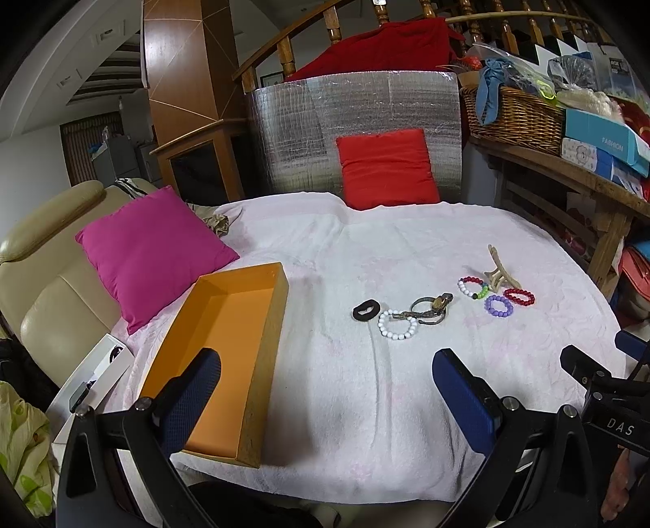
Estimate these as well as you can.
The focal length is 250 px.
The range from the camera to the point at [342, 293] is 0.484 metres.
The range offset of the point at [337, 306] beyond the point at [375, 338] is 0.079 metres.
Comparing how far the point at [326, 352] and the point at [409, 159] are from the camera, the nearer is the point at [326, 352].
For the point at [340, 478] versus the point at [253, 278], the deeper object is the point at [253, 278].
